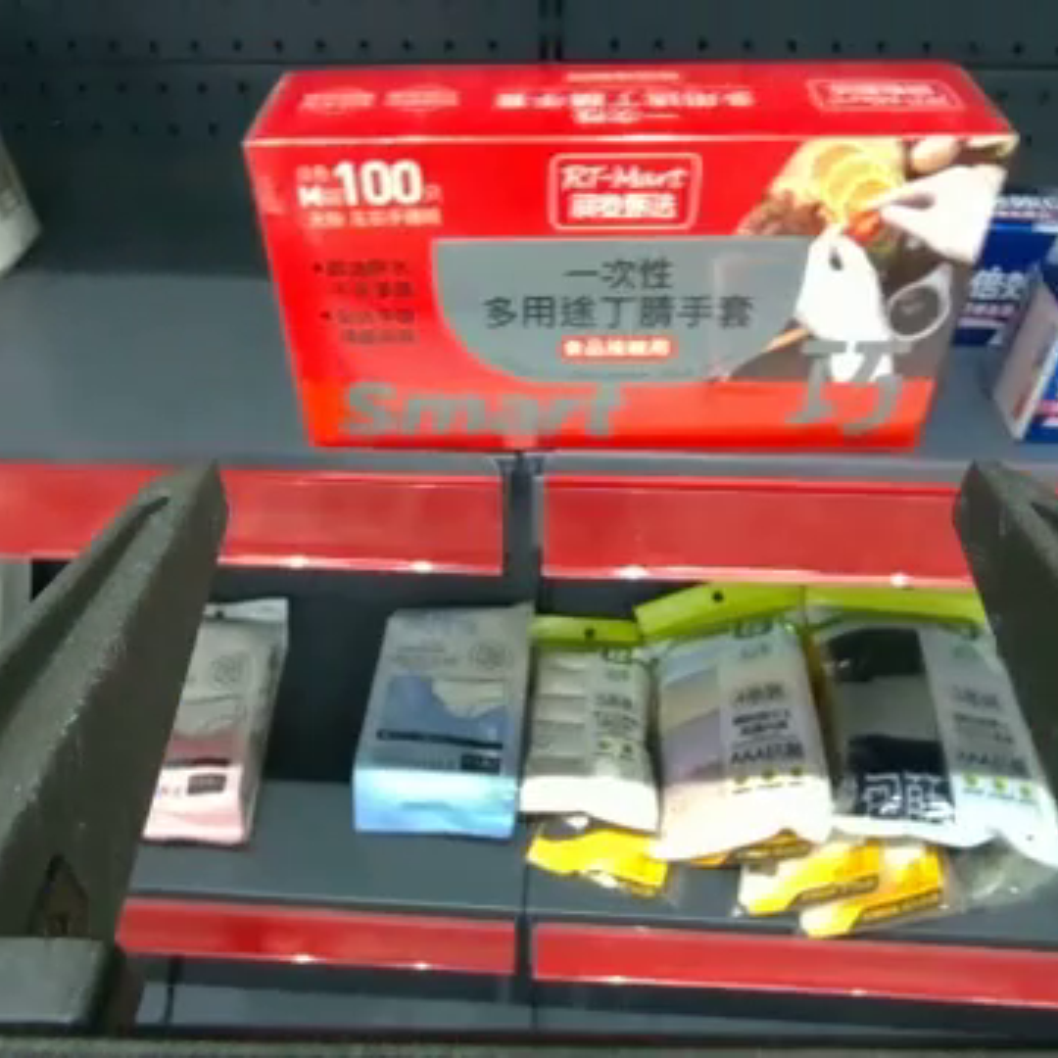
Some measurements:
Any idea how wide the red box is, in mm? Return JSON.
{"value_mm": 133}
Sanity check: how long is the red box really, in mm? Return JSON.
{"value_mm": 234}
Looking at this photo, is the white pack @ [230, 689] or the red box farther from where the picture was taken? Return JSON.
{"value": "white pack"}
